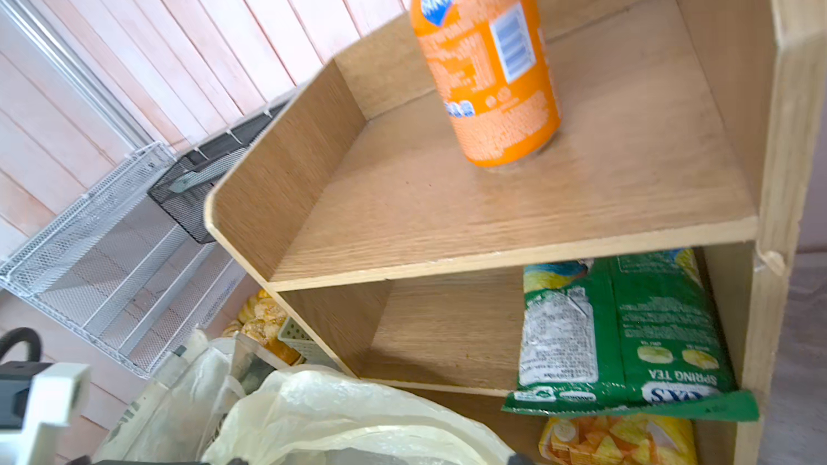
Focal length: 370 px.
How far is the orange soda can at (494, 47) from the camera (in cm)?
19.5
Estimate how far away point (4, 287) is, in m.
0.59
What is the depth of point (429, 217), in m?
0.26
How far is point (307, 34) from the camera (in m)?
0.51
